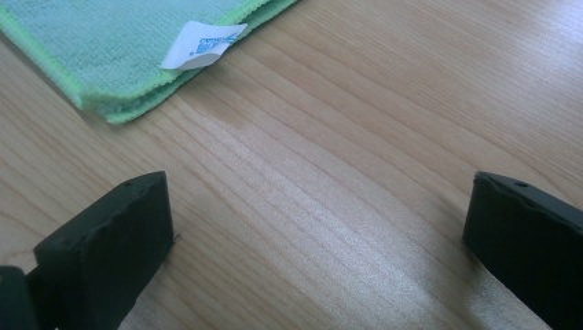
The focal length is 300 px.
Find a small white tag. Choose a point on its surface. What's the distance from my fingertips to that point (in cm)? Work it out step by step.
Where the fingertips would meet: pixel (314, 182), depth ≈ 11.2 cm
Small white tag: pixel (202, 41), depth ≈ 11.2 cm
Forward = object depth - fingertip depth = 11.2 - 11.2 = 0.0 cm
Right of the fingertips ≈ -4.2 cm
Down from the fingertips ≈ -5.3 cm
Straight-line distance = √(forward² + right² + down²) = √(0.0² + (-4.2)² + (-5.3)²) = 6.8 cm
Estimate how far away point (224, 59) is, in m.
0.129
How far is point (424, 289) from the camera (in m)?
0.089
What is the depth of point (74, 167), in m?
0.107
